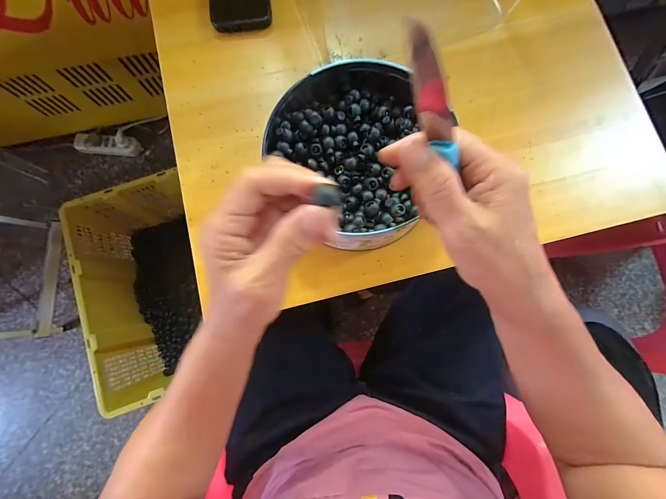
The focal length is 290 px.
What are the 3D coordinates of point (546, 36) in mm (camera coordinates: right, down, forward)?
(280, -280, 376)

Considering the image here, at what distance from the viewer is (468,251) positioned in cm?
17.7

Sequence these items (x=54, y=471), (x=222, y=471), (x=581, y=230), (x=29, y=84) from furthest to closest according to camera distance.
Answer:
1. (x=54, y=471)
2. (x=29, y=84)
3. (x=222, y=471)
4. (x=581, y=230)

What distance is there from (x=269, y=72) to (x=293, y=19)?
0.086 m

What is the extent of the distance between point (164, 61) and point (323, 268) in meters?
0.336

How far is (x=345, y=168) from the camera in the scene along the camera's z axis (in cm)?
32.3

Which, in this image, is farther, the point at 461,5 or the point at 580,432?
the point at 461,5

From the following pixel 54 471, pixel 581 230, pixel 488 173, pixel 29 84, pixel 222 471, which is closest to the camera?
pixel 488 173

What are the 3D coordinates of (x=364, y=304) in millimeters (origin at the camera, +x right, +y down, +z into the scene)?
(92, 163, 850)

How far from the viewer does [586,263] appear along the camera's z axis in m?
0.833

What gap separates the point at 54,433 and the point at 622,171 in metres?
1.334

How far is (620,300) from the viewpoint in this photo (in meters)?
0.843

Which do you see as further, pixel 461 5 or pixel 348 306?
pixel 348 306

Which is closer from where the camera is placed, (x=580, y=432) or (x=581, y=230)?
(x=580, y=432)

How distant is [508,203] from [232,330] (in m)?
0.191

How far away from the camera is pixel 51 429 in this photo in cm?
77.8

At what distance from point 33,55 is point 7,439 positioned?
96.3cm

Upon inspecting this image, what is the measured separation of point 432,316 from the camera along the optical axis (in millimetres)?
473

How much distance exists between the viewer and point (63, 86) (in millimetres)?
729

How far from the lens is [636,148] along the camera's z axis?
36.1cm

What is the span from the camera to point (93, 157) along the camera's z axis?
896mm

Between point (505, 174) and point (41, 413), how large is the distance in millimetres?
1189

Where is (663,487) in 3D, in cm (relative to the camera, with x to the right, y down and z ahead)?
(24.0, 17.3, 20.8)
